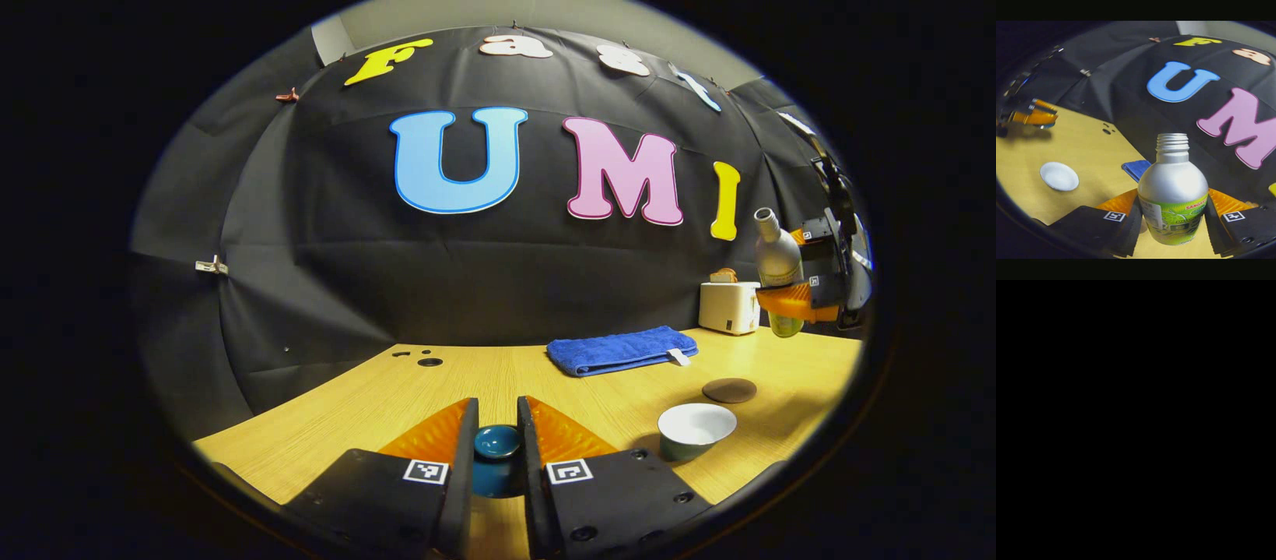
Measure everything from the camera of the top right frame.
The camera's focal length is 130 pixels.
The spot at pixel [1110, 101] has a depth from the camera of 26.4 inches.
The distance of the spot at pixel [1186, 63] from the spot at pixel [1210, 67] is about 4.8 inches.
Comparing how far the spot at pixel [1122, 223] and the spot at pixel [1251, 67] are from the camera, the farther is the spot at pixel [1251, 67].
